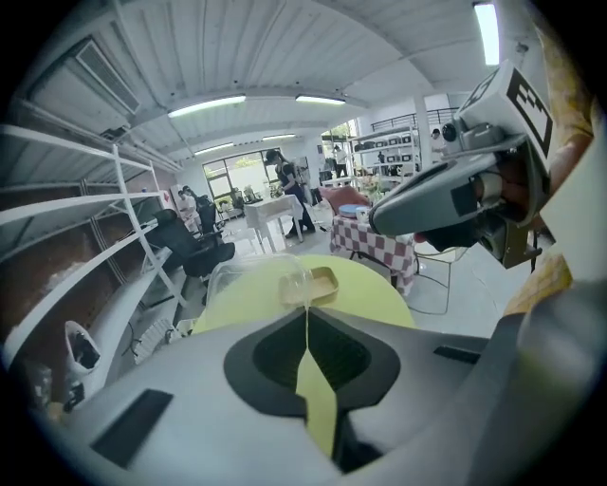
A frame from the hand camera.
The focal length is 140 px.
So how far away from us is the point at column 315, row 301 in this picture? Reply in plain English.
Along the camera's viewing axis, the point at column 315, row 301 is 35.0 cm out.
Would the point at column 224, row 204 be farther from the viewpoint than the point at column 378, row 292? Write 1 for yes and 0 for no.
1
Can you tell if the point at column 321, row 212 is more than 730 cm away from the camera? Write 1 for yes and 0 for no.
0
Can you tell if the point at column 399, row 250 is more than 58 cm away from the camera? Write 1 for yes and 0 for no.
1
